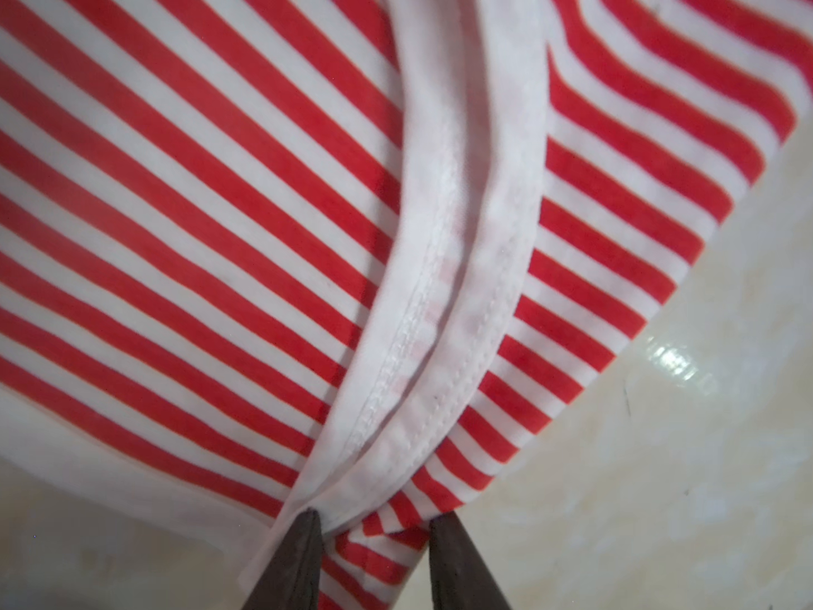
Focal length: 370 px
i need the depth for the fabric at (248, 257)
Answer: The depth is 8 cm.
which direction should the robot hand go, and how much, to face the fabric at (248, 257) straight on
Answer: Approximately 2 cm to the left and 7 cm up.
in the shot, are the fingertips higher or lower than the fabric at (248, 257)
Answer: The fingertips are lower in the shot.
